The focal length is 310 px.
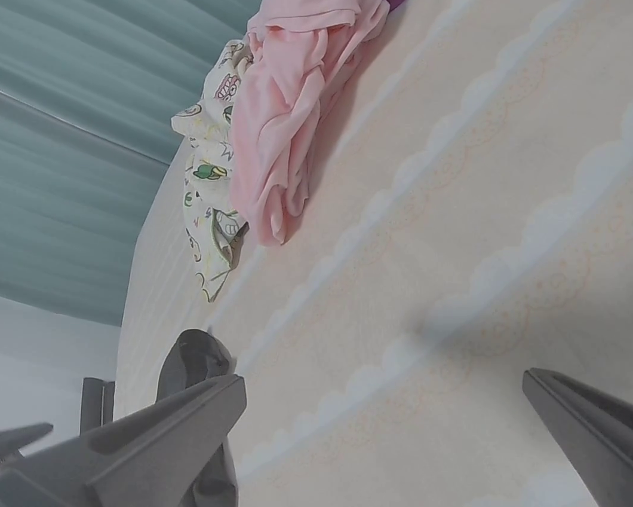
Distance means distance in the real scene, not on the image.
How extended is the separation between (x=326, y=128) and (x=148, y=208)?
6.092 feet

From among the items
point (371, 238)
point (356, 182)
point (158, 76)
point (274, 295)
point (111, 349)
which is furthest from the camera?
point (111, 349)

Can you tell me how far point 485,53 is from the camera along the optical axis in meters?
0.13

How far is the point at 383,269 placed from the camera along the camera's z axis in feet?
0.52

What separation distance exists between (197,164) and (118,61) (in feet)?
4.74

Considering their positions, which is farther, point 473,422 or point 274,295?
point 274,295

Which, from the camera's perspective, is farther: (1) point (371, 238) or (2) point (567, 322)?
(1) point (371, 238)

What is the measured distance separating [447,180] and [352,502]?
0.551 feet

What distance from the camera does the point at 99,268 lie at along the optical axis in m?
2.00

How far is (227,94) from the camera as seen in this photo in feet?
1.11

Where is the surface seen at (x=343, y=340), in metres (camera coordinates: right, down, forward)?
(0.014, 0.048, 0.169)

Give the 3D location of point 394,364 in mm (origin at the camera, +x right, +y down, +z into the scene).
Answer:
(35, 52, 138)

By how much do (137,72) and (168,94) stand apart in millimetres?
188

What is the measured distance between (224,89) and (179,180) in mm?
590

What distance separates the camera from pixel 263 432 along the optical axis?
8.27 inches

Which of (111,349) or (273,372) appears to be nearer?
(273,372)

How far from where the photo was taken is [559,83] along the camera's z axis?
9.7 cm

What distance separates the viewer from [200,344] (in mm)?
281

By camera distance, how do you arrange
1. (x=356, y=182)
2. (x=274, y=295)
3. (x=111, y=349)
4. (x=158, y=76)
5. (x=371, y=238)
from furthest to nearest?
(x=111, y=349) → (x=158, y=76) → (x=274, y=295) → (x=356, y=182) → (x=371, y=238)

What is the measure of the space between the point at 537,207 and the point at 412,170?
73 millimetres

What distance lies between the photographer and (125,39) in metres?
1.14

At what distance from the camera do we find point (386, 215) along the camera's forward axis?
167 millimetres

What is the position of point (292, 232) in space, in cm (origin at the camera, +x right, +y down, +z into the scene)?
(-1.9, -1.6, 24.4)
